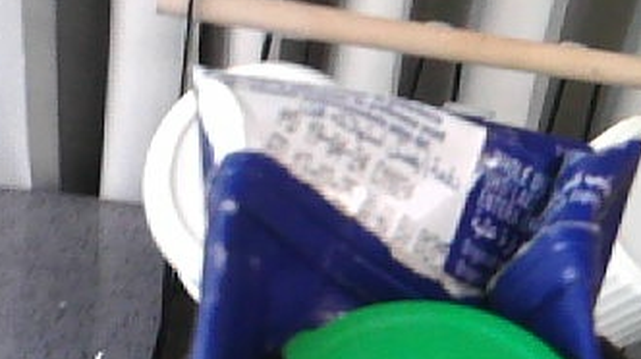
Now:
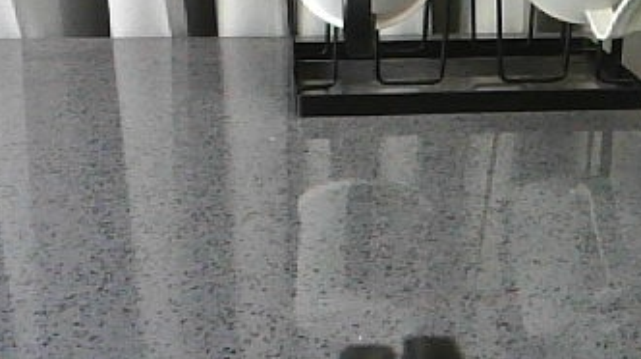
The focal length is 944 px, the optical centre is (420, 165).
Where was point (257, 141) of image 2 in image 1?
out of view
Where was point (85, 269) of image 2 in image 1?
out of view
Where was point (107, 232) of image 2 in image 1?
out of view
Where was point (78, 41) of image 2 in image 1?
out of view
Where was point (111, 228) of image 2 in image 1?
out of view
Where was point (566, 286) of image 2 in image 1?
out of view
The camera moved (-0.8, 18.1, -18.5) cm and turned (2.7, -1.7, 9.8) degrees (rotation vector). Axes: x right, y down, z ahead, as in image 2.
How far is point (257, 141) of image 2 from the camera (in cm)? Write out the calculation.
Same point in image 1: out of view, so can't triangulate
Depth ≈ 53.8 cm
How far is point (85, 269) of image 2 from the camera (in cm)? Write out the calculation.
Same point in image 1: out of view, so can't triangulate
Depth ≈ 39.7 cm
